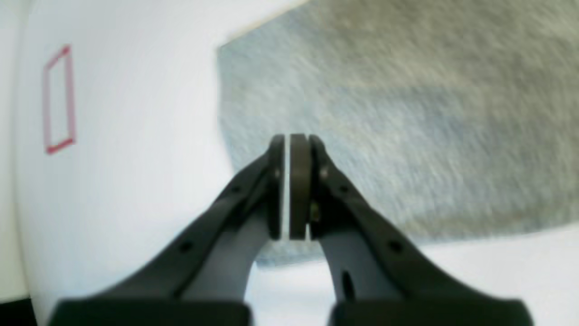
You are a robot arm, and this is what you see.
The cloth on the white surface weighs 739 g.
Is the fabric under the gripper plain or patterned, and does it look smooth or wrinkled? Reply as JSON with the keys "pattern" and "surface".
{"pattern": "plain", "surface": "wrinkled"}
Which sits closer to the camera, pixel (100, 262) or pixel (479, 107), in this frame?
pixel (479, 107)
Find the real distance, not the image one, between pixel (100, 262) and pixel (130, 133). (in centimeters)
17
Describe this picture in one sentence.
A dark gripper reaches over a crumpled grey-blue cloth lying on a white surface, with a red outlined shape off to the left.
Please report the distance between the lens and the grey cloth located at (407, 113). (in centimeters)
16
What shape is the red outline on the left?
A narrow four-sided outline
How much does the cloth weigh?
The cloth weighs 739 g.
